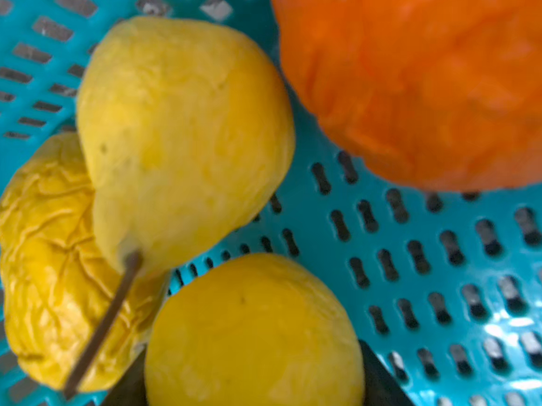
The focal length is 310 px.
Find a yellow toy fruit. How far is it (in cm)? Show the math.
Location: (184, 110)
Endpoints: (168, 18), (206, 250)
Size in pixels = sqrt((206 - 168)**2 + (250 - 18)**2) = 235 px
True size ~ 4.9 cm
Depth = focal length * true size / size in pixels = 310 * 4.9 / 235 = 6.5 cm
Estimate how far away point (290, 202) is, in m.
0.105
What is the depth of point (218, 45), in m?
0.068
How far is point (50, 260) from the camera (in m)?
0.087
